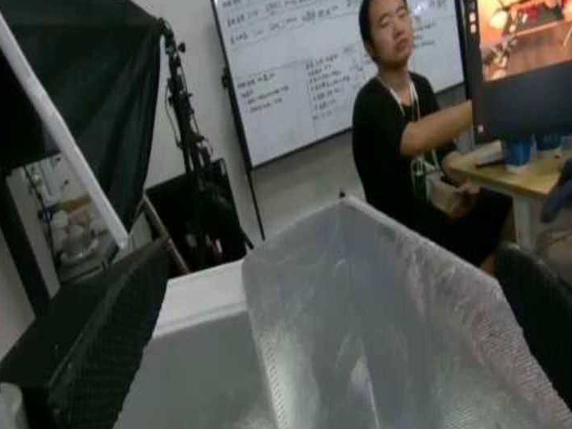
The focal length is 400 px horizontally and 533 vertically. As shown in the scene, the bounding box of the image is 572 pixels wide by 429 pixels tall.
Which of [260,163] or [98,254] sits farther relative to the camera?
[260,163]

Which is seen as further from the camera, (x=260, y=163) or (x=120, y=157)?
(x=260, y=163)

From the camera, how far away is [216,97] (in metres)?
2.508

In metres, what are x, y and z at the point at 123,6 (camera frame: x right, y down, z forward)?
(-0.461, -0.444, 1.150)

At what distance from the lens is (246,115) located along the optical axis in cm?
242.6

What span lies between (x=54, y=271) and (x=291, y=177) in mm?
1496

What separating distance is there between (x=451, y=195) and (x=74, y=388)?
1.531m

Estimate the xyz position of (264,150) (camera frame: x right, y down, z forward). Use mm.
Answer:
(-132, -292, 2471)

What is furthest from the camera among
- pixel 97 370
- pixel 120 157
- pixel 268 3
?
pixel 268 3

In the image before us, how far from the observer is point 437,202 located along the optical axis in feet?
4.900

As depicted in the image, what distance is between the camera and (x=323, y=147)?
8.883ft

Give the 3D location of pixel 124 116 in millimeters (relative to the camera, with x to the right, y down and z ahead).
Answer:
(-450, -203, 1122)

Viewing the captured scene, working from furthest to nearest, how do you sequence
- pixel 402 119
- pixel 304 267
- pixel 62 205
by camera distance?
pixel 62 205 → pixel 402 119 → pixel 304 267

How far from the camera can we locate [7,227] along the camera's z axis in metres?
1.132

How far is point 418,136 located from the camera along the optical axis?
1454 mm

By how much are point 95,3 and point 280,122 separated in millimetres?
1452

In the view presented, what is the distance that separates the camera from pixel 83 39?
106.8 cm

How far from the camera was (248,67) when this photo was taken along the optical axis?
239.5cm

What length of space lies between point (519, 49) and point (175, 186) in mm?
2130

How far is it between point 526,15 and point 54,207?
1932 mm

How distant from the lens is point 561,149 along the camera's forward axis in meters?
1.146

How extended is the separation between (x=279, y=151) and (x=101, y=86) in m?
1.471

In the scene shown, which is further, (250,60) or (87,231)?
(250,60)
